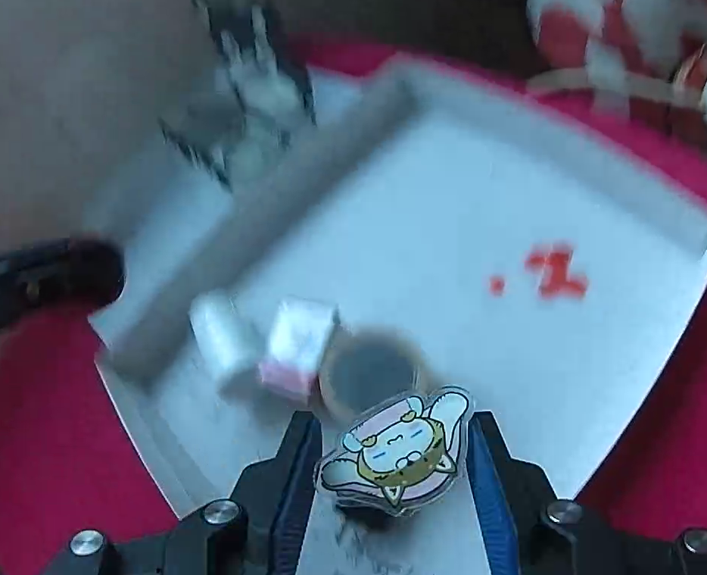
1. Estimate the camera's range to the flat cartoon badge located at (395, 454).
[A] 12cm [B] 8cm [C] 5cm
[A]
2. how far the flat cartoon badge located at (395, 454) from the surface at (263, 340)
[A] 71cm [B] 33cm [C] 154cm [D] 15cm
[D]
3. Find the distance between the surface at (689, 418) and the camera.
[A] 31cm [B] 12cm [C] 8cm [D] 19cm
[D]
